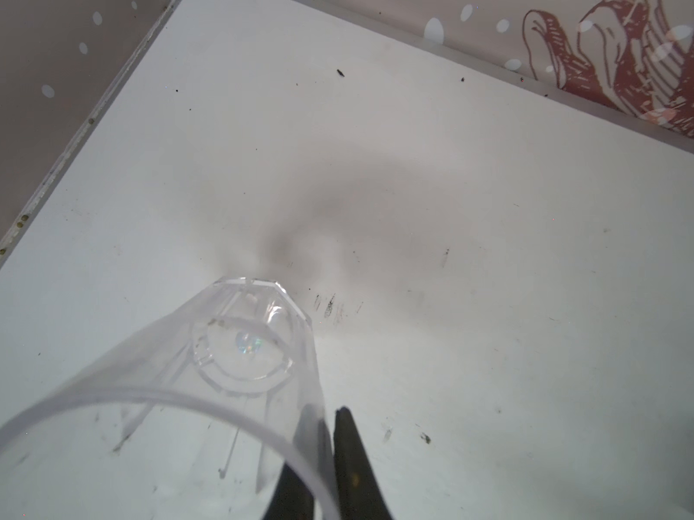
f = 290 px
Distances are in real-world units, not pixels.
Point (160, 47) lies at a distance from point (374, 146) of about 20.7 cm.
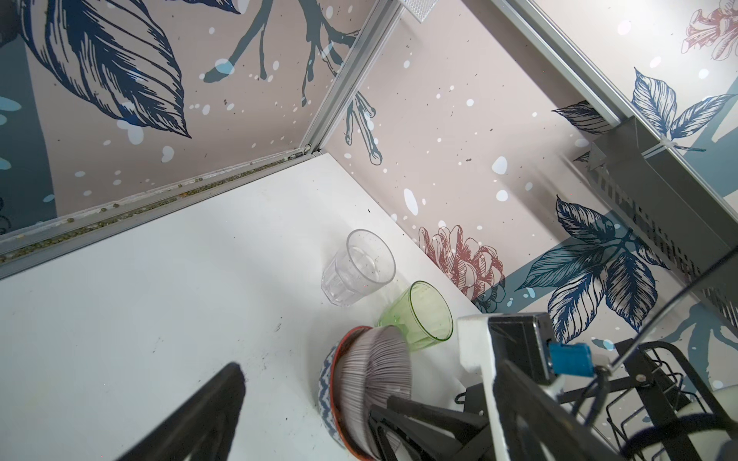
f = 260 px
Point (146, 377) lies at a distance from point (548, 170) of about 65.5 cm.
